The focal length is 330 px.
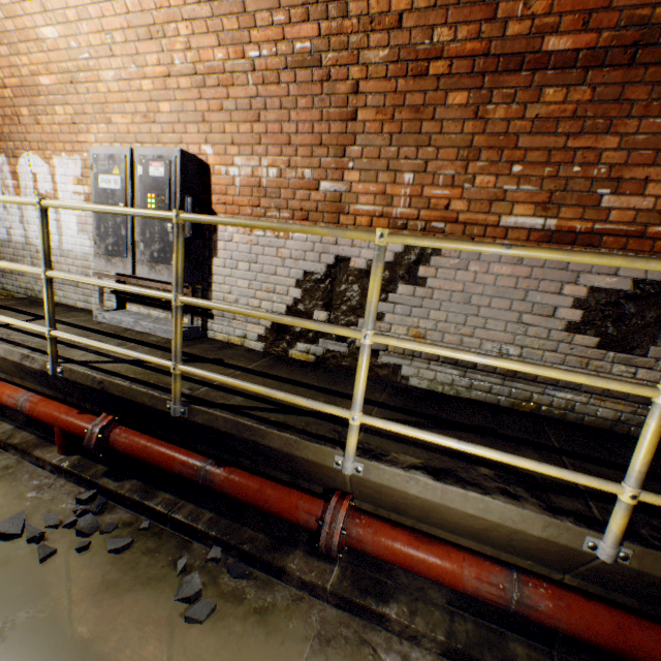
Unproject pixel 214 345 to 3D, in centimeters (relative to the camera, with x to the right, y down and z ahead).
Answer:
(-126, 16, 359)

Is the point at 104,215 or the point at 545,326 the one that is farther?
the point at 104,215

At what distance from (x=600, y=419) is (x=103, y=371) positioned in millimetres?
3978

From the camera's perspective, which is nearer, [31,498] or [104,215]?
[31,498]

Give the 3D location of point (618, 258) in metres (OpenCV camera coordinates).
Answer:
(1.14, -0.28, 1.30)

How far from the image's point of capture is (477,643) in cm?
181

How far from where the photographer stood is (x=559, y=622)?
166 centimetres

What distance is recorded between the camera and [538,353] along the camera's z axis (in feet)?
8.91

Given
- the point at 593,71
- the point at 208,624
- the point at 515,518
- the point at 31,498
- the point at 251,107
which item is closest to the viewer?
the point at 515,518

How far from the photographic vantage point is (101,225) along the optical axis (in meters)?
3.68

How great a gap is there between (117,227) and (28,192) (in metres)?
2.03

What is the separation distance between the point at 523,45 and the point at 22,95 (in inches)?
209

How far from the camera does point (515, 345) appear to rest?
2.76m

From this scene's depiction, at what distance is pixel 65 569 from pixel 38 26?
16.0 feet

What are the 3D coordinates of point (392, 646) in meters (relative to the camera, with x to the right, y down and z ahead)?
(0.35, 1.78, 1.86)

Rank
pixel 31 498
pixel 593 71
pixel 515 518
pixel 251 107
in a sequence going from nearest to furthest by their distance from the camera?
pixel 515 518 < pixel 593 71 < pixel 31 498 < pixel 251 107

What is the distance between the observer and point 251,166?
127 inches

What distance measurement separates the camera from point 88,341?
2455 millimetres

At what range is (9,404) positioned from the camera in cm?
300

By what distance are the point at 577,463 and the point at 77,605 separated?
310cm

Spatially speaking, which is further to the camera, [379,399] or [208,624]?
[379,399]

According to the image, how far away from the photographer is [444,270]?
2.84 m

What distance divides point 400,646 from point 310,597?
1.87 feet
